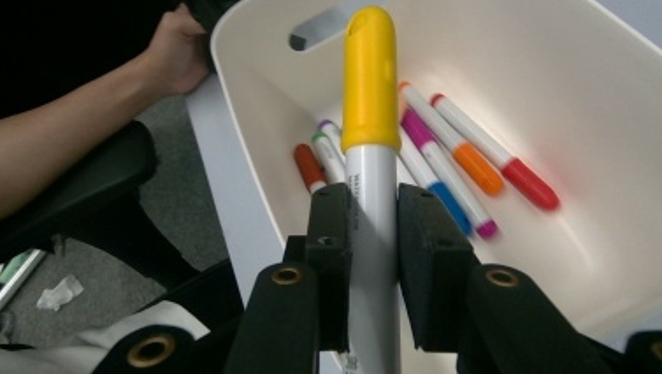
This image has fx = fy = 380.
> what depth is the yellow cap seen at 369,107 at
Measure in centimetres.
11 cm
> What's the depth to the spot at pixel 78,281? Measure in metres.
1.22 m
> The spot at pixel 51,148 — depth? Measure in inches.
14 in
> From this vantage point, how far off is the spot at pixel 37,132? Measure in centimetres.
36 cm
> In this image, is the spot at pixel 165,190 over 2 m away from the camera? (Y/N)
N
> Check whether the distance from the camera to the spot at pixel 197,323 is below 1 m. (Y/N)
Y
